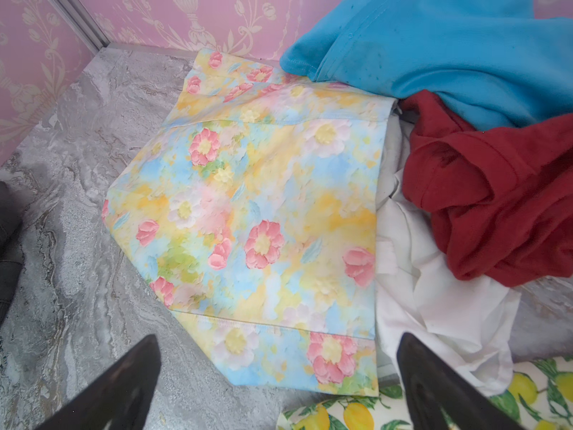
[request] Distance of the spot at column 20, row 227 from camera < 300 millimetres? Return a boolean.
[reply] false
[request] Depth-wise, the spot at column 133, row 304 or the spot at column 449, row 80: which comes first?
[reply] the spot at column 449, row 80
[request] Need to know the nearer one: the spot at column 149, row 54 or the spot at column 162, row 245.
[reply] the spot at column 162, row 245
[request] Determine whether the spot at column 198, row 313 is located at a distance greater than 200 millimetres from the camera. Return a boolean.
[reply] true
